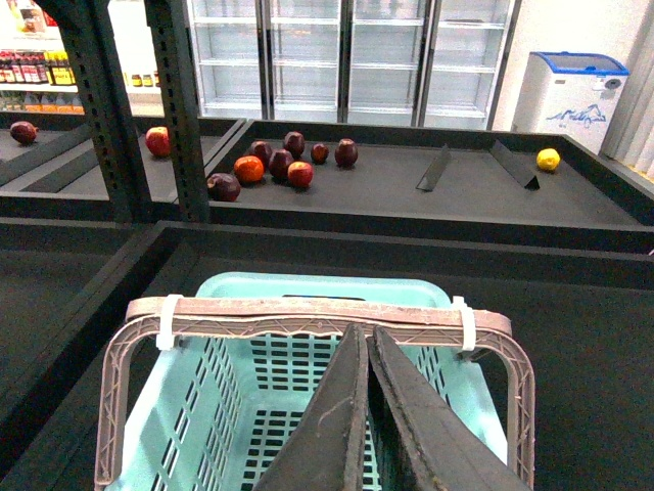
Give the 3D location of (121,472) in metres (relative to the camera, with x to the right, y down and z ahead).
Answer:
(-0.139, 0.150, 0.274)

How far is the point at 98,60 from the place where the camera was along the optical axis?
2.353ft

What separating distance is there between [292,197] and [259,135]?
1.778 ft

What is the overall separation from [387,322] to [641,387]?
22.21 inches

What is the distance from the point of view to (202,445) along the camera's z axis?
0.41 m

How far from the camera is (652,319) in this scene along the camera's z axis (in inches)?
28.70

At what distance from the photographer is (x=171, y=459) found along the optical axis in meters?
0.35

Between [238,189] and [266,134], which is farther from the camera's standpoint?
[266,134]

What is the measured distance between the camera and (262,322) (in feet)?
0.88

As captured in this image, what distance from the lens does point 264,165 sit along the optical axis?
1.32 metres

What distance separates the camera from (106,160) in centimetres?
79.8

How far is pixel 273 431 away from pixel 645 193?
43.73 inches

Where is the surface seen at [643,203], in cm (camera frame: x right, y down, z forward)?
(82.3, -12.3, 105.0)

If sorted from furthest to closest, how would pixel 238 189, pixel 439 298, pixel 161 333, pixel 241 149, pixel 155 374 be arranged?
pixel 241 149, pixel 238 189, pixel 439 298, pixel 155 374, pixel 161 333

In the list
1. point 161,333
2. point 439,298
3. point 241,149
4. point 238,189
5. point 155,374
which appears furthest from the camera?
point 241,149

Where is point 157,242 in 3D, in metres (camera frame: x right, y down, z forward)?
(-0.337, -0.015, 0.812)

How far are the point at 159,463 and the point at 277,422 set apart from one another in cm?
22.9

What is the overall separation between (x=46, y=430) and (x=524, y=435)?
0.53m

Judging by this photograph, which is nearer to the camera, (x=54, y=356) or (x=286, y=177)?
(x=54, y=356)

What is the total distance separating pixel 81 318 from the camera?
0.61 m

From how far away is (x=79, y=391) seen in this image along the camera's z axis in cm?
53.7

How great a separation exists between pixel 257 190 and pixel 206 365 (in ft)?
2.73
